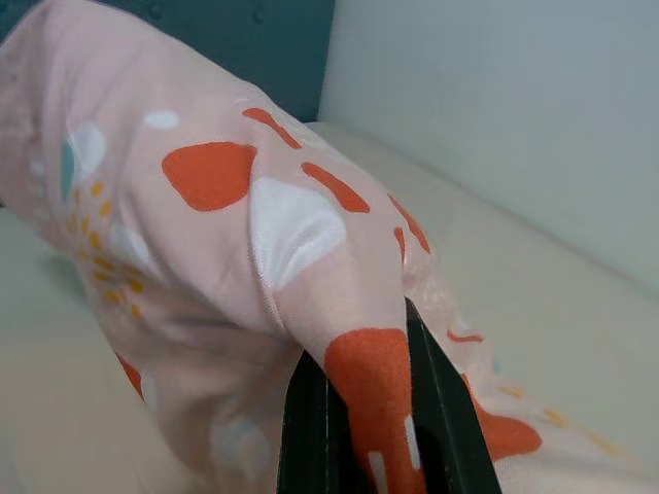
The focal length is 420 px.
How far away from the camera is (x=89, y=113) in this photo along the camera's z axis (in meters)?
0.153

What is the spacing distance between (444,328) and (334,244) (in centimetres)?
7.9

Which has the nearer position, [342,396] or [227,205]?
[342,396]

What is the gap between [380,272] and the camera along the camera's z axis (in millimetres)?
78

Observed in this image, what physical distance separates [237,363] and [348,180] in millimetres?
59

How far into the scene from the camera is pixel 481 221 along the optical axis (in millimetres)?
888

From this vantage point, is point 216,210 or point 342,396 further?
point 216,210

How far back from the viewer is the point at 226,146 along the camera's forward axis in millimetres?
118

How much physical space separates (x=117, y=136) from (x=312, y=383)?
113 mm

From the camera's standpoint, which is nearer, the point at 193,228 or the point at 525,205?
the point at 193,228

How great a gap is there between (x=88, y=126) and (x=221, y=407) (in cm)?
11.1

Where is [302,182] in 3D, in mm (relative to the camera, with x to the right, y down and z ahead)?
(-7, -14, 99)

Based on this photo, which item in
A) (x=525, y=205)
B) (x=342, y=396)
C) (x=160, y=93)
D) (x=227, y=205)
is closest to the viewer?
(x=342, y=396)

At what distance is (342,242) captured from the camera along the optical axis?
80mm

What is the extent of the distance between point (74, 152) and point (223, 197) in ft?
0.285

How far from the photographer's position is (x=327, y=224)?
84 millimetres

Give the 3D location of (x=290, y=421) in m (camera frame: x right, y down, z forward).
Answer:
(-0.006, 0.029, 0.068)

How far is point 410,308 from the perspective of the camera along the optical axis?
2.94 inches

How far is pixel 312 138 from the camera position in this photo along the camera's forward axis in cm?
14.4

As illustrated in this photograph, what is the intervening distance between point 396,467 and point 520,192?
86.2 centimetres

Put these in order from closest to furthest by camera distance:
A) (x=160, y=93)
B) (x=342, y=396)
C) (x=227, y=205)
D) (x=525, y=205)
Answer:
(x=342, y=396)
(x=227, y=205)
(x=160, y=93)
(x=525, y=205)

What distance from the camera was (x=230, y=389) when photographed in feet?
0.390

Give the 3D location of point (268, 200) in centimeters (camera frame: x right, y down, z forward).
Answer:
(-1.4, -0.9, 9.2)
